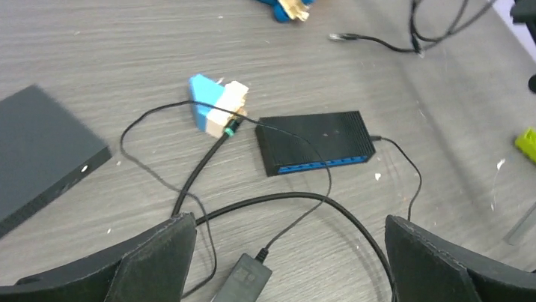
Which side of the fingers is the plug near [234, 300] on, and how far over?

4.8 centimeters to the left.

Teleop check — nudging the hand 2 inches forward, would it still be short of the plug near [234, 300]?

No.

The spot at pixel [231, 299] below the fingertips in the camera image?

Yes.

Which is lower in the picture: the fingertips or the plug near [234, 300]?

The plug near [234, 300].

